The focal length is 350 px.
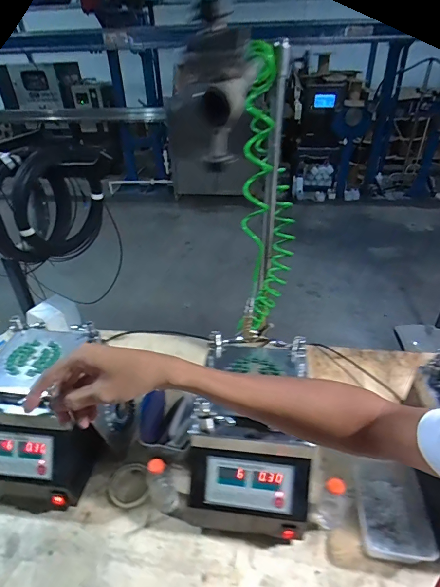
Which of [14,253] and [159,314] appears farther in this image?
[159,314]

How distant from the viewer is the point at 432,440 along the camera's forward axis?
0.320 metres

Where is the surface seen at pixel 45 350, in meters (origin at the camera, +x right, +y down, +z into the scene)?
(-0.370, 0.121, 0.745)

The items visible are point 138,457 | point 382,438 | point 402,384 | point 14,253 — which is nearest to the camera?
point 382,438

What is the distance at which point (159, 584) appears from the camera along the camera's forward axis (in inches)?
24.98

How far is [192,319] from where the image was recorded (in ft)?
8.055

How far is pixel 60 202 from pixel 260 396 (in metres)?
1.086

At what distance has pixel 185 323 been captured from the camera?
8.044 ft

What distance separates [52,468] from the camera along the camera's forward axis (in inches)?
26.93

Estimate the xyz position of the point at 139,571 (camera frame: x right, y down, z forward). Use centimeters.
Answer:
(-14.9, 51.5, 65.2)

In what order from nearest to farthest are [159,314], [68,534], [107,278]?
[68,534]
[107,278]
[159,314]

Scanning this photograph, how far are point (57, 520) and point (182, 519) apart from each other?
0.261 metres

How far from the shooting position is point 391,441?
38.0 cm

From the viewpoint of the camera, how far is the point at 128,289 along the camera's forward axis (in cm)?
245.9

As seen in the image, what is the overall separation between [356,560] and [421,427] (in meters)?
0.492

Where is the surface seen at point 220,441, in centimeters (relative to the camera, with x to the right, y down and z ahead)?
(0.1, 26.2, 62.5)

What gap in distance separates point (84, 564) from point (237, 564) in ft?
0.942

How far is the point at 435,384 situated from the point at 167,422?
22.14 inches

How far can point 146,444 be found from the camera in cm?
78.2

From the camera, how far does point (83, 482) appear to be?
737 mm

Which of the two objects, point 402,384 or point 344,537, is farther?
point 402,384

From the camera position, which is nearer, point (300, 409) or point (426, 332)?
point (300, 409)

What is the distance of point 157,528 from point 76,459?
21.6 cm
